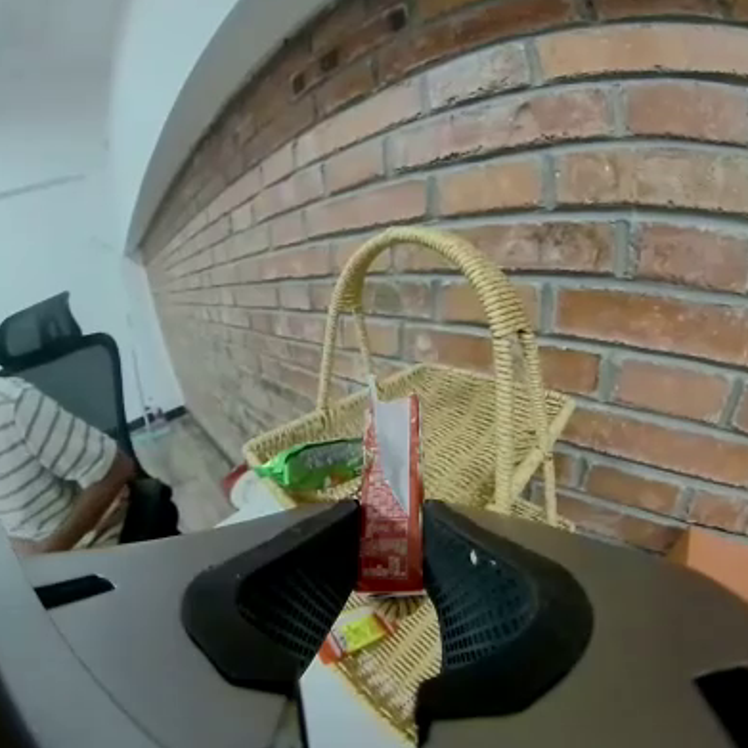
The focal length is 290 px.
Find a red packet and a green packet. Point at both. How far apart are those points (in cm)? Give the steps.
Red packet: at (391, 488), depth: about 10.5 cm
Green packet: at (303, 469), depth: about 14.6 cm
Offset in the image plane: about 4.7 cm
Depth offset = 14.6 - 10.5 = 4.1 cm
Straight-line distance = sqrt(offset in the image plane^2 + depth offset^2) = sqrt(4.7^2 + 4.1^2) = 6.2 cm
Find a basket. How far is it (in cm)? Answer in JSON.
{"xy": [488, 431], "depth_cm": 22.9}
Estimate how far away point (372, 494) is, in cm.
10.5
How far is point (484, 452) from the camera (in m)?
0.208
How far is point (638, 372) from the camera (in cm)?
21.4
